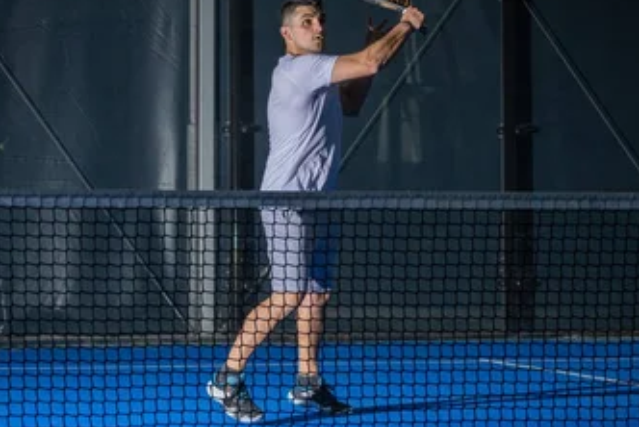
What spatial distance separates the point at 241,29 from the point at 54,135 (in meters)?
1.76

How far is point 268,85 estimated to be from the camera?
21.7m

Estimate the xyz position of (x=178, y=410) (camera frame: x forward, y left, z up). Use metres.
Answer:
(12.54, 0.67, -0.94)

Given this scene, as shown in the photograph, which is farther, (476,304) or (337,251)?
(476,304)

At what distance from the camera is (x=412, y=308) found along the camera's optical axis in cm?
2163

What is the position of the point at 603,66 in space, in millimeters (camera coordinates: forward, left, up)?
(22673, -2439, 1265)

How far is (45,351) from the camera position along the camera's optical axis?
19726 mm

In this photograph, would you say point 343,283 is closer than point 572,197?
No

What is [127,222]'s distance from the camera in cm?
2119

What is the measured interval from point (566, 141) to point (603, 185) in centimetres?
54

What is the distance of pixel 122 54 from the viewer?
21563 mm

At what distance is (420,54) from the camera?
72.6ft

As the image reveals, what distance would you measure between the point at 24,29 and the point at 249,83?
1894 mm

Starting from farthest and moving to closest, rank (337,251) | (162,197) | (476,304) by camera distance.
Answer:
(476,304)
(337,251)
(162,197)

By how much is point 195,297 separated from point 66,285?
3.51 feet

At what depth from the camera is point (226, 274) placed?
845 inches

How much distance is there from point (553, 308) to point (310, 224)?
35.4 ft

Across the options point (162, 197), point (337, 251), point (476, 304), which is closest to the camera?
point (162, 197)

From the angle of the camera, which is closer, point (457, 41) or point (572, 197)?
point (572, 197)

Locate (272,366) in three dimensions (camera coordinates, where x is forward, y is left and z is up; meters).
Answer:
(17.53, 0.31, -1.02)

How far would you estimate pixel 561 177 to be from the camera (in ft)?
73.9

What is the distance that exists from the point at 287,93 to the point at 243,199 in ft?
8.17

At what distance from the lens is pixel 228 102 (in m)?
21.4
